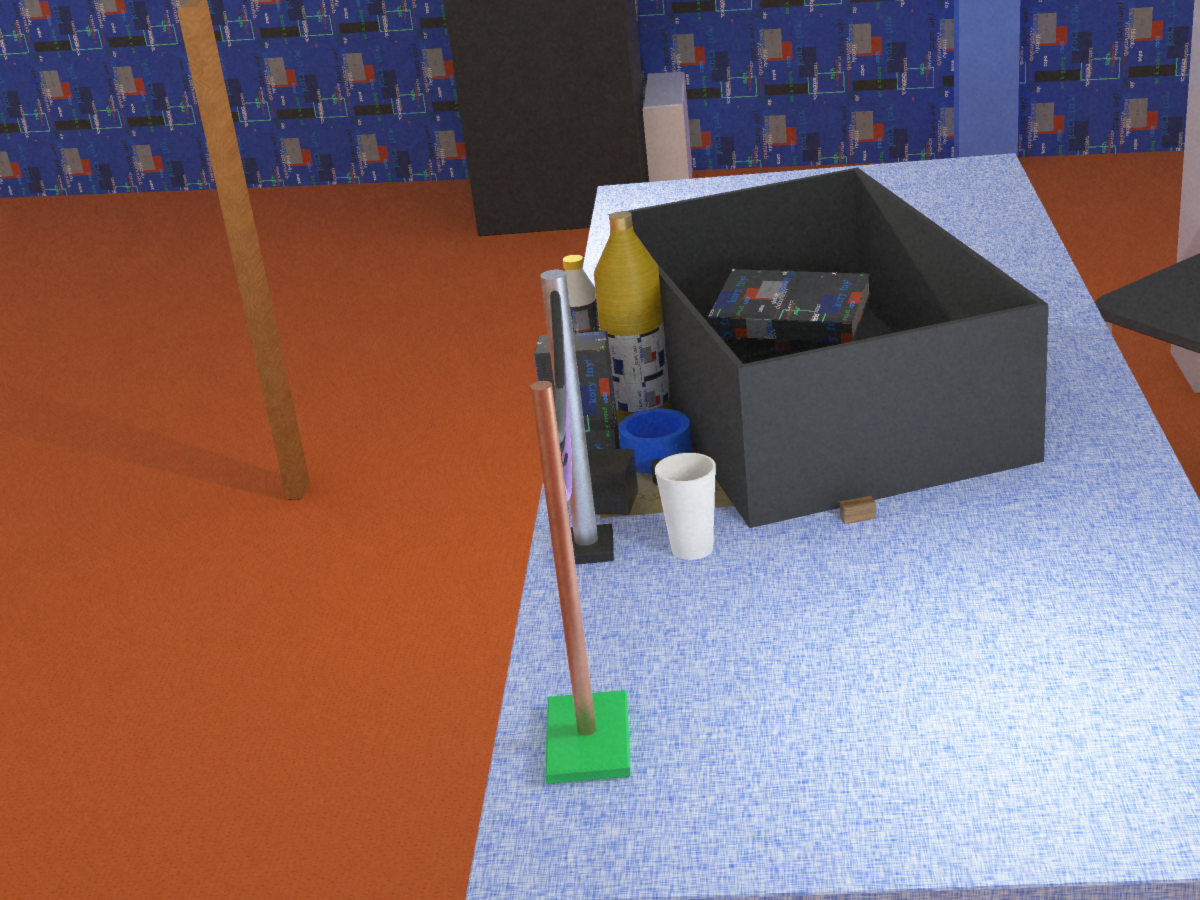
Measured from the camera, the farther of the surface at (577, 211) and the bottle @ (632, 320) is the surface at (577, 211).
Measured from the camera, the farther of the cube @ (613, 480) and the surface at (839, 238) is the surface at (839, 238).
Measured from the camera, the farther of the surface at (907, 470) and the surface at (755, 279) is the surface at (755, 279).
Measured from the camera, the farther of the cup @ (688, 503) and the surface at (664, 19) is the surface at (664, 19).
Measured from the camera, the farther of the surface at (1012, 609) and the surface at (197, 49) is the surface at (197, 49).
